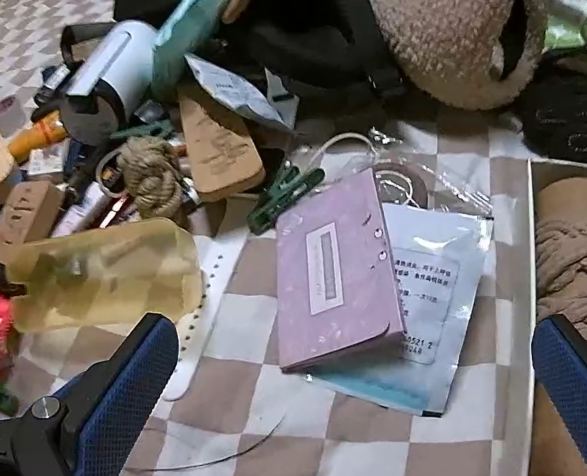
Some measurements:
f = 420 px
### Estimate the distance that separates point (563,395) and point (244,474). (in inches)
roughly 5.6 inches

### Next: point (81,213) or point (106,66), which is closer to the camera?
point (81,213)

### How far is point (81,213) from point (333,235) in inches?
roughly 6.7 inches

